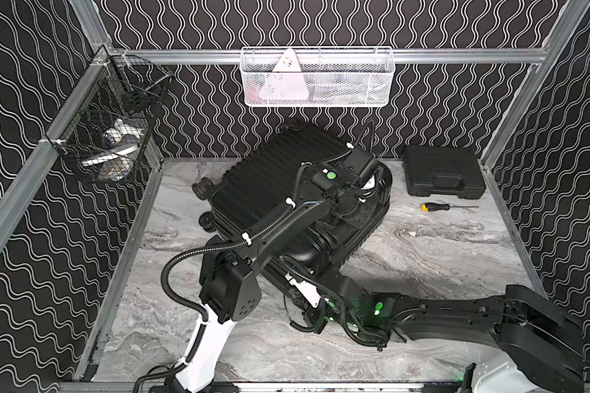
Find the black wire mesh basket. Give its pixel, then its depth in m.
(105, 135), 0.855 m
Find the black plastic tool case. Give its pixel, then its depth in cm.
(450, 171), 112.6 cm
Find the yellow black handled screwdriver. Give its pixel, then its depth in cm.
(426, 206), 107.7 cm
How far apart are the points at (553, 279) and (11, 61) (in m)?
1.338
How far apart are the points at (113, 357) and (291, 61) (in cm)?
84.6
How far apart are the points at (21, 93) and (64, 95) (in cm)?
14.2
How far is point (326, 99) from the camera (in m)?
0.919
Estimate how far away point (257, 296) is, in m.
0.553
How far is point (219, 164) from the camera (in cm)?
122.0
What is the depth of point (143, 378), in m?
0.674
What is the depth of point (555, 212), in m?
0.919
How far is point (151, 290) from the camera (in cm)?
92.5
